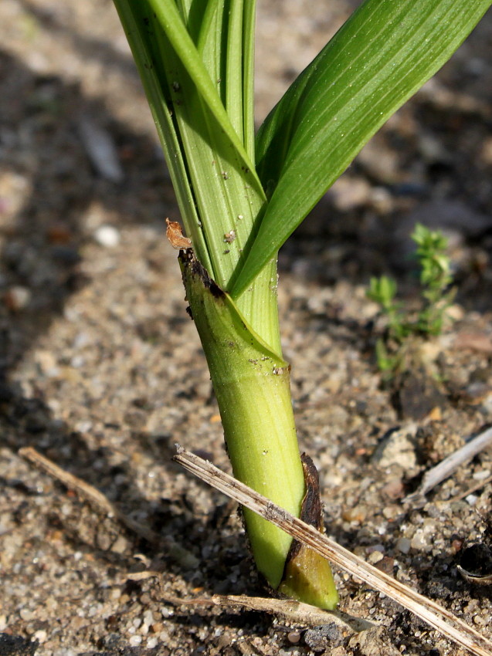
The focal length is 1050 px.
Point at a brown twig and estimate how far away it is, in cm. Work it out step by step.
Position in the image: (280, 610)
Edge pixels: (161, 597), (376, 625)
Span in pixels = √((376 - 161)² + (625 - 597)²) = 217 px
Actual span ≈ 3.6 cm
Depth = focal length · actual span / span in pixels = 1050 · 3.6 / 217 = 17.4 cm
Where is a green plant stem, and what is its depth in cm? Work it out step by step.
Position in the image: (254, 427)
Edge pixels: (189, 251), (310, 600)
Span in pixels = √((310 - 189)² + (600 - 251)²) = 369 px
Actual span ≈ 6.0 cm
Depth = focal length · actual span / span in pixels = 1050 · 6.0 / 369 = 17.1 cm
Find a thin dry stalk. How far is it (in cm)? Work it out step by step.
Position in the image: (88, 494)
Edge pixels: (20, 449), (161, 542)
Span in pixels = √((161 - 20)² + (542 - 449)²) = 169 px
Actual span ≈ 3.4 cm
Depth = focal length · actual span / span in pixels = 1050 · 3.4 / 169 = 21.1 cm
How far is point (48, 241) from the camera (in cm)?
31.4
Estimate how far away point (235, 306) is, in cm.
16.1
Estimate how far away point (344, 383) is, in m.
0.248
